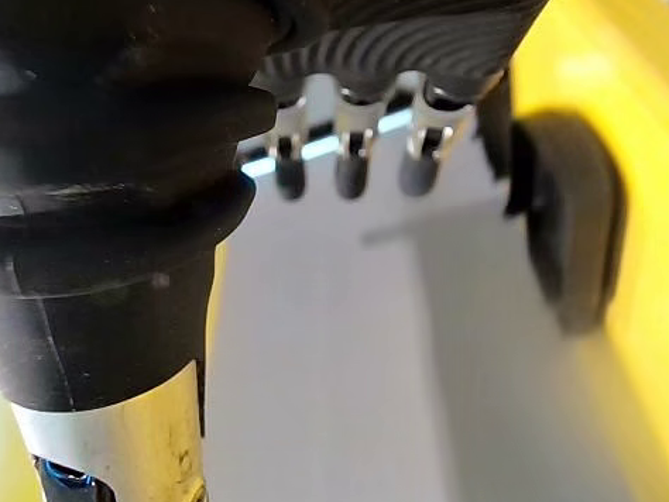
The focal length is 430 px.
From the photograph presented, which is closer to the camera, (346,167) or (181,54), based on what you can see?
(181,54)

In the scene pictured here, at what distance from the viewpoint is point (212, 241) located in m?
0.068

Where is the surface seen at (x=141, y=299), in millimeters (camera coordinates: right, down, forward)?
(-30, 8, 63)

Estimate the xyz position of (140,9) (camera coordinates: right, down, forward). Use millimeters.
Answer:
(-22, -27, 45)

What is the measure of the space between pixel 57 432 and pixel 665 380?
31.0 centimetres

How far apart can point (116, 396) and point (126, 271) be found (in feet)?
0.093

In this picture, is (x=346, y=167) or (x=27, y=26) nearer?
(x=27, y=26)

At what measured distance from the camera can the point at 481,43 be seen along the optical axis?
107 millimetres

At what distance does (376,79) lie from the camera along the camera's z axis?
0.127 metres

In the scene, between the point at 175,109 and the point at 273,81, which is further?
the point at 273,81

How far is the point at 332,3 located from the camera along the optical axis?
0.072 meters

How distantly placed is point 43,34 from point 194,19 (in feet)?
0.056

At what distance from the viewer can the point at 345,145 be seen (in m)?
0.191

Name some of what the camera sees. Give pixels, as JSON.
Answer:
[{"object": "housing", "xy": [575, 236]}]

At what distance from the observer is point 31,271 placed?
0.171 ft

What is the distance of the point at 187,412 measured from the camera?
0.086m

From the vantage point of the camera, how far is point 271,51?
0.247ft
